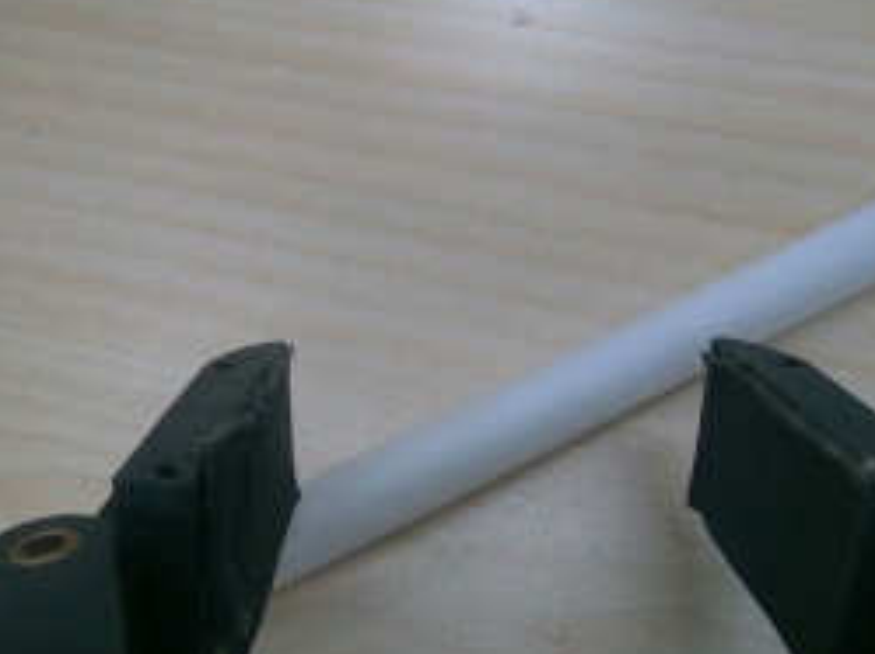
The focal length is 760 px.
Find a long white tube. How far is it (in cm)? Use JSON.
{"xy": [495, 435], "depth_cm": 11.5}
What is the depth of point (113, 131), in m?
0.151
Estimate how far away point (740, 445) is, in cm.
8.4
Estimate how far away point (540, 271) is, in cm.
13.4
